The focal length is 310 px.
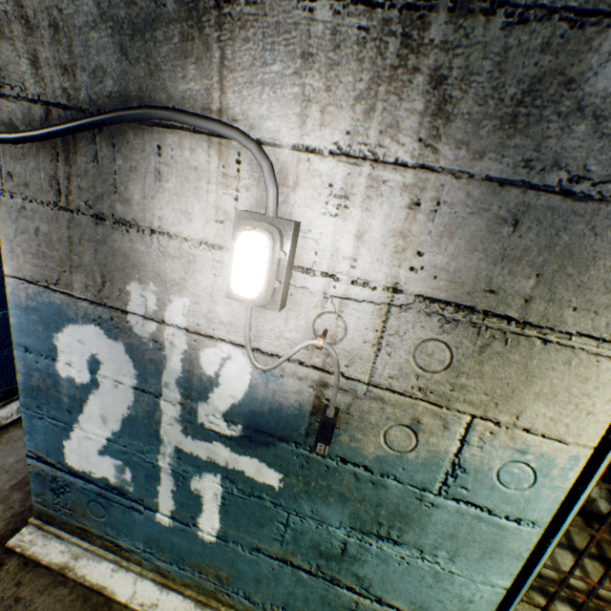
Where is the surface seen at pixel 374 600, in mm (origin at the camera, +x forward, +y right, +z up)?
(1283, 291, -1241)

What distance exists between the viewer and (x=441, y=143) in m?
0.77

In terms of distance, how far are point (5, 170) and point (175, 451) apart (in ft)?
4.20

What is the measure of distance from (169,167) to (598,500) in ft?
14.1

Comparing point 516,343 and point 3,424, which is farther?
point 3,424

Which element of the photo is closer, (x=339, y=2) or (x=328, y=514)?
(x=339, y=2)

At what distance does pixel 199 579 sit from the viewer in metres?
1.53

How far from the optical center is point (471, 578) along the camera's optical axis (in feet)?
3.73

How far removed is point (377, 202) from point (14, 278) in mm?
1490

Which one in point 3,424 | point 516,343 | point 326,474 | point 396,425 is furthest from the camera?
point 3,424

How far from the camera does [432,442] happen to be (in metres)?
1.03

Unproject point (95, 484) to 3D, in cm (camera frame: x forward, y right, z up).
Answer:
(152, -104, -89)

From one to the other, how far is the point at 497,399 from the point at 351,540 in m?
0.82

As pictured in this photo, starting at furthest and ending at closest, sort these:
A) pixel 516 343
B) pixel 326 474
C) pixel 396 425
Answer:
pixel 326 474, pixel 396 425, pixel 516 343

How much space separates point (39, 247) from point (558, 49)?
1.70m

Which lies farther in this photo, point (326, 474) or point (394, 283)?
point (326, 474)

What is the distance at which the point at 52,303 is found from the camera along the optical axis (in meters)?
1.26

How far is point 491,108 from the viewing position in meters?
0.72

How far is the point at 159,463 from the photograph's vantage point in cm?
137

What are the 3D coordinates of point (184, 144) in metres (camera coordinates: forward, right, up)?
(0.94, -0.37, 0.50)

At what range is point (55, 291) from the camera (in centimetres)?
124

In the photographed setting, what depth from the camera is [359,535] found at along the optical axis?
47.6 inches

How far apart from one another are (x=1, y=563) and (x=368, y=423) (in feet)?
7.17
